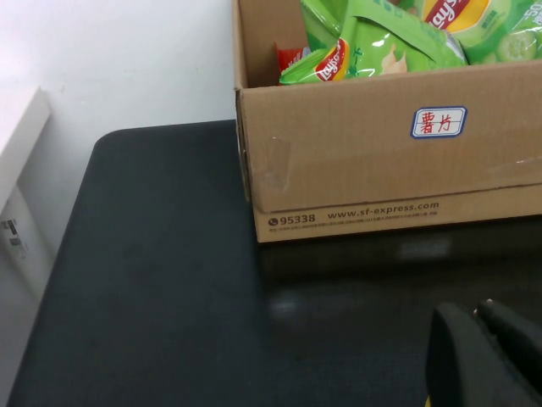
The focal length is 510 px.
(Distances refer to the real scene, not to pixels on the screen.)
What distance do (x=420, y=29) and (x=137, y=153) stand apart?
0.328 meters

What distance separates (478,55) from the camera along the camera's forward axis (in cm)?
42.8

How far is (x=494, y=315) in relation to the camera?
0.102 meters

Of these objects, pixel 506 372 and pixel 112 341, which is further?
pixel 112 341

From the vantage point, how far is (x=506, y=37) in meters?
0.417

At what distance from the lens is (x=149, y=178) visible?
53.0 cm

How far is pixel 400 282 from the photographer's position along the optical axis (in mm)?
401

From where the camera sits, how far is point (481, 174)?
1.351 feet

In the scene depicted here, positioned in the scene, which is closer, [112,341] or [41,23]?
[112,341]

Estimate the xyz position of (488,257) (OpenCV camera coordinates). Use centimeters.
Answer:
(17.9, 3.8, 41.8)

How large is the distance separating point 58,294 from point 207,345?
135 mm

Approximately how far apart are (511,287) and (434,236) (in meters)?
0.073

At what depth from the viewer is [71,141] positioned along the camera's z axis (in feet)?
2.043

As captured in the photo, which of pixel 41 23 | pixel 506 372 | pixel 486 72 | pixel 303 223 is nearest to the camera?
pixel 506 372

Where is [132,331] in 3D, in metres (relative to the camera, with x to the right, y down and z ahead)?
(-0.100, 0.089, 0.378)

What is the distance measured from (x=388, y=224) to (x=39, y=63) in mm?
409

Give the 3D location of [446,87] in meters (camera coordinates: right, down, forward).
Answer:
(0.124, -0.085, 0.358)

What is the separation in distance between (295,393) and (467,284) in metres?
0.163

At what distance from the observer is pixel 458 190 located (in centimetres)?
42.1

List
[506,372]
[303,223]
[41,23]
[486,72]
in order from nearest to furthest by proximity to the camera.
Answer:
1. [506,372]
2. [486,72]
3. [303,223]
4. [41,23]

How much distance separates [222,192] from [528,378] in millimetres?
430

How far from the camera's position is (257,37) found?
1.731 feet

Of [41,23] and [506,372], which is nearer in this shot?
[506,372]
